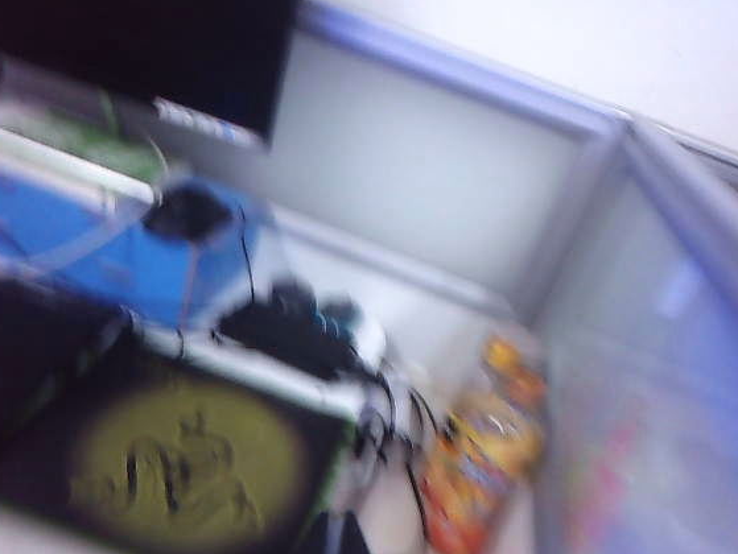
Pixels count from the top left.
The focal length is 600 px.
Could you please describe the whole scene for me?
This is a blurry, tilted view of a cluttered desk area enclosed by pale partition panels. A dark screen-like panel is at the upper left, with a bright blue object below it and a black item bearing a yellowish circle and dark markings at the lower left. Black cables and dark items sit in the middle, next to a shiny orange and yellow package near the corner.
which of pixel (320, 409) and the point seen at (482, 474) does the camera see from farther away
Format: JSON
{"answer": "pixel (320, 409)"}
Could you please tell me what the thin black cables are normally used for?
Carrying power or data
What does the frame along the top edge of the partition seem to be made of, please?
Metal, probably aluminium
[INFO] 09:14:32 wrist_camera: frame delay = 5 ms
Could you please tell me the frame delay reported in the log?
The log reports a frame delay of 5 ms.
